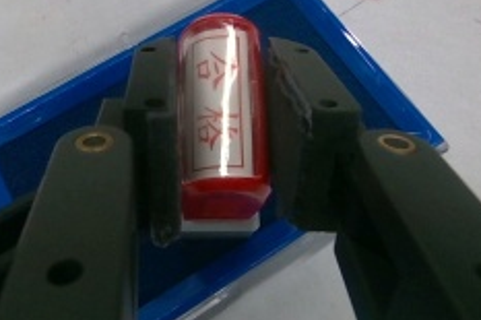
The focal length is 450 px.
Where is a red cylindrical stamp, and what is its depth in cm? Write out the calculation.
Position in the image: (221, 106)
Edges: (219, 15), (226, 217)
Size in the image = √((226 - 219)² + (217 - 15)²) = 202 px
True size ≈ 5.0 cm
Distance = focal length · true size / size in the image = 450 · 5.0 / 202 = 11.1 cm
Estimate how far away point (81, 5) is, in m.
0.182
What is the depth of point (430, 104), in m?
0.160
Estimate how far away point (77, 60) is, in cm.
17.3
